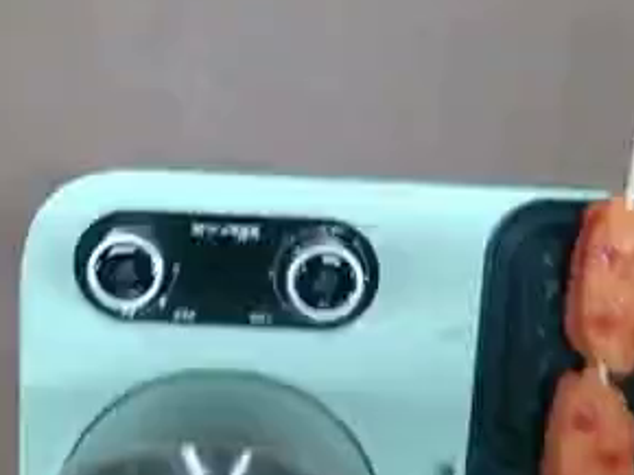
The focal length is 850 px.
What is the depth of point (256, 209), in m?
0.368
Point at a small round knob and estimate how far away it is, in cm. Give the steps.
Position in the image: (127, 261)
Endpoints: (125, 230), (125, 314)
Size in the image = 314 − 230 = 84 px
Physical size ≈ 3.6 cm
Depth = focal length × physical size / size in the image = 850 × 3.6 / 84 = 36.4 cm
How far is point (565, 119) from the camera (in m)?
0.411
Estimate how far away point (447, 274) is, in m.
0.369
